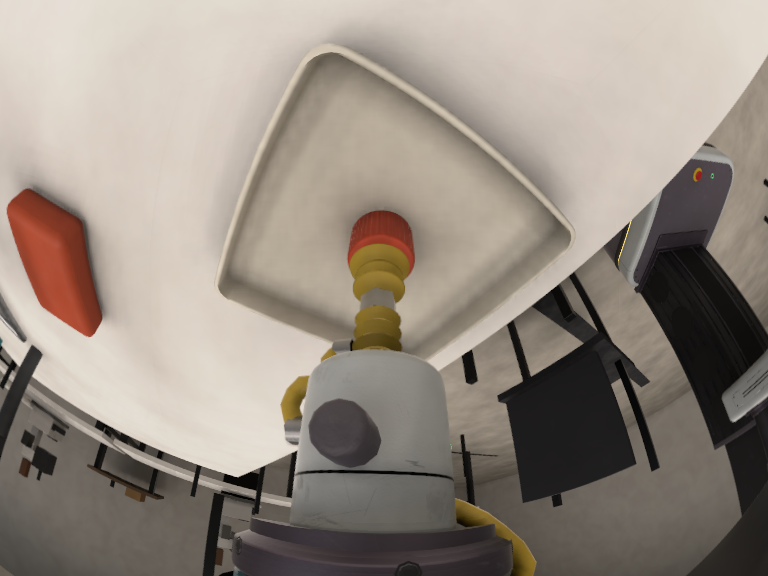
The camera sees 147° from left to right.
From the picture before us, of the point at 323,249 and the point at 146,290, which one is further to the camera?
the point at 146,290

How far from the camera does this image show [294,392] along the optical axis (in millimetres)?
86

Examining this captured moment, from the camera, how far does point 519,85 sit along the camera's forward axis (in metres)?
0.090

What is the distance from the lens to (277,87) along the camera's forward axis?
93 millimetres

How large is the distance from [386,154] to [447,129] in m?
0.026

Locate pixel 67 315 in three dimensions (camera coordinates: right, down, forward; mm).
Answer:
(-273, 24, 153)

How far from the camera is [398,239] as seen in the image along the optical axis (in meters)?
0.114

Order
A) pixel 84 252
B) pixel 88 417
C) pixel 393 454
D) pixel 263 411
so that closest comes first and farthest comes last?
pixel 393 454, pixel 84 252, pixel 263 411, pixel 88 417

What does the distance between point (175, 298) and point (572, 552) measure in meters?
6.372

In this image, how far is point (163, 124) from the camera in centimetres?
9.6

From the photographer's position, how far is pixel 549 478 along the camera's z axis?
0.645 metres

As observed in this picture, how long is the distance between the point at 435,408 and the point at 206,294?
17.0cm

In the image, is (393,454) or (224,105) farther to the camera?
(224,105)

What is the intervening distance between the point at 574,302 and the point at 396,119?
4.953 ft

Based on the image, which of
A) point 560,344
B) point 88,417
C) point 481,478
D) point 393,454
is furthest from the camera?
point 481,478

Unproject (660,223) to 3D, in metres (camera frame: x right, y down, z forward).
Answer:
(0.884, -0.206, 0.652)

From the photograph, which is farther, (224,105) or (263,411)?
(263,411)

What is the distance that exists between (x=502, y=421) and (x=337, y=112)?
2842mm

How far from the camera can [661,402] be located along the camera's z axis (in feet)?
9.158

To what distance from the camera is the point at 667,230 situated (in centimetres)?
66.6

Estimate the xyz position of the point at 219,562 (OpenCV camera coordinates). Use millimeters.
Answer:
(-1284, 2142, 1373)

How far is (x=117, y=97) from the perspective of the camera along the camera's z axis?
8.1cm
